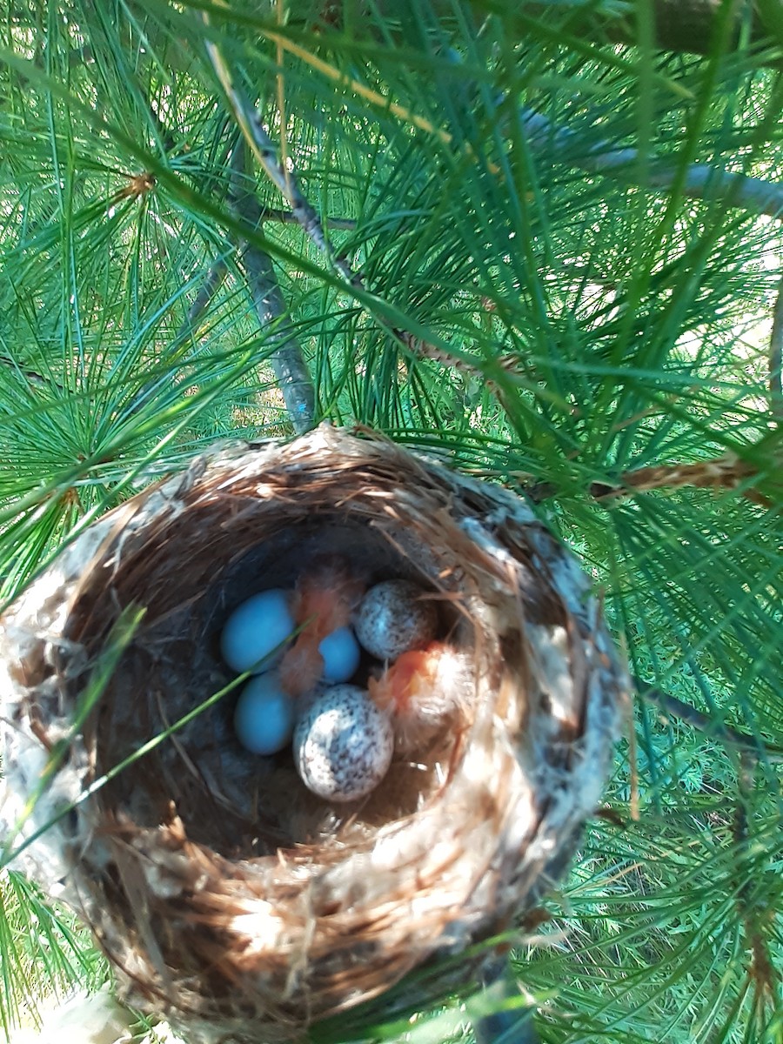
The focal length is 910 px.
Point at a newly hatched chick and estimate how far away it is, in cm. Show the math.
Pixel: (318, 620)
Endpoints: (291, 695), (340, 557)
Apparent span = sqrt((340 - 291)^2 + (695 - 557)^2) = 146 px
Real span: about 2.7 cm
Depth = focal length * real span / apparent span = 910 * 2.7 / 146 = 16.8 cm
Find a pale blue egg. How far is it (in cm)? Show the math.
Pixel: (264, 715)
Endpoints: (263, 752), (264, 674)
Apparent span = sqrt((264 - 263)^2 + (752 - 674)^2) = 78 px
Real span: about 1.4 cm
Depth = focal length * real span / apparent span = 910 * 1.4 / 78 = 16.3 cm
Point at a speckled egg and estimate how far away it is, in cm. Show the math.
Pixel: (343, 743)
Endpoints: (338, 802), (345, 685)
Apparent span = sqrt((345 - 338)^2 + (802 - 685)^2) = 117 px
Real span: about 1.9 cm
Depth = focal length * real span / apparent span = 910 * 1.9 / 117 = 14.8 cm
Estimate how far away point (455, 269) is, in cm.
12.4
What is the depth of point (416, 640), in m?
0.159
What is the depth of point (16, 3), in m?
0.128
